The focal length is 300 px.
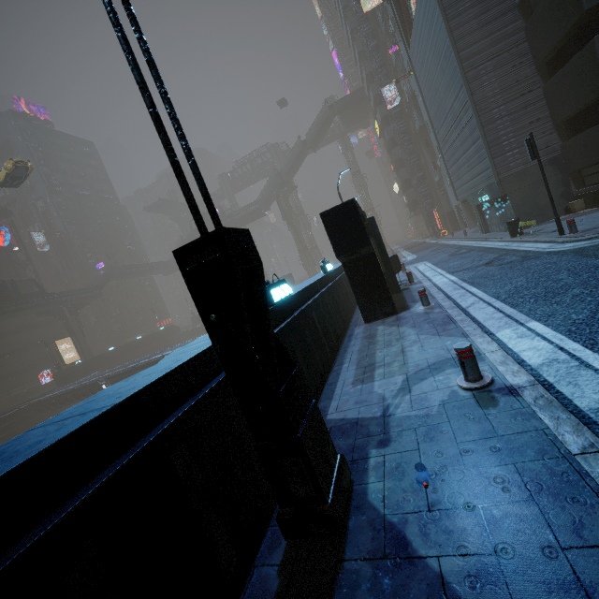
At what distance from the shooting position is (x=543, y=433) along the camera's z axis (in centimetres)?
304

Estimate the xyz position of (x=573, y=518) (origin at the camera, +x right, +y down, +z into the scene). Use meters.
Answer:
(2.02, 1.62, 2.21)

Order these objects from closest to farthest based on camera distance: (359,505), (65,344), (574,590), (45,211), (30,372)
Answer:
(574,590), (359,505), (30,372), (65,344), (45,211)

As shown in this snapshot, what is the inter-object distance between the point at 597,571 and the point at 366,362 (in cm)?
485

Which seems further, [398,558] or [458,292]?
[458,292]

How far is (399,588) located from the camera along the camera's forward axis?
7.24 feet

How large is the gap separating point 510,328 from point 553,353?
4.33ft

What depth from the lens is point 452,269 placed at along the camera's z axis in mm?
13578

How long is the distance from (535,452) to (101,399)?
4.17 m

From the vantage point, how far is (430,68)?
66.9 feet

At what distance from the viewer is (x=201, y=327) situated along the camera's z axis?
62.3 meters

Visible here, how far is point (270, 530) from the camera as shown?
10.4ft

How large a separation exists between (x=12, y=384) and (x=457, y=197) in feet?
200

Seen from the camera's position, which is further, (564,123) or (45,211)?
(45,211)

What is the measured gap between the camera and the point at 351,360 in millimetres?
7184

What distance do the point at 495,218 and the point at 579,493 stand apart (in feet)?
68.8

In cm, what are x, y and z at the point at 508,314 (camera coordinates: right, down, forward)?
(438, 30, 628)

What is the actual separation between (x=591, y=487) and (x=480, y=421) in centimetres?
118

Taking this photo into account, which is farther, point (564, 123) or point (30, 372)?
point (30, 372)

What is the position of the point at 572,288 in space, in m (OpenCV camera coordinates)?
(5.71, -0.23, 6.27)

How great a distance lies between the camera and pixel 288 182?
55906 mm

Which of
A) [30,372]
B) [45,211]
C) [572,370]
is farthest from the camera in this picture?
[45,211]

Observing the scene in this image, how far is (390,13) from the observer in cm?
3041
